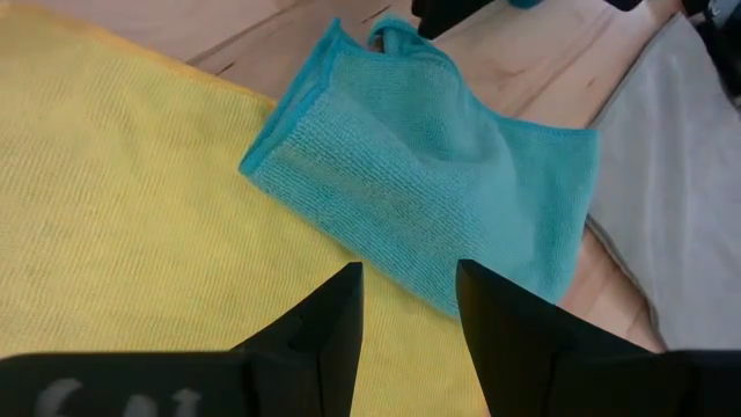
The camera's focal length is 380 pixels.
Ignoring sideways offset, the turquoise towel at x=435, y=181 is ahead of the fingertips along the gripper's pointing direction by 0.095 m.
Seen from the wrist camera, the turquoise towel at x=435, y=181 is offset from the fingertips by 0.022 m right.
